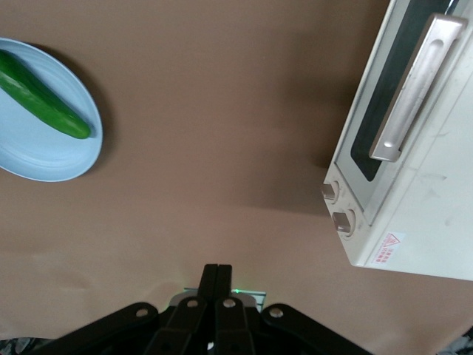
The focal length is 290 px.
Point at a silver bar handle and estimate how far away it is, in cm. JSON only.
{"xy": [417, 84], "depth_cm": 25.6}
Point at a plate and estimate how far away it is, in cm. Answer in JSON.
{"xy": [44, 158], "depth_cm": 49.4}
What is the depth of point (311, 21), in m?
0.395
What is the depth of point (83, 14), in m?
0.387
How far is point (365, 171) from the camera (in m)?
0.366
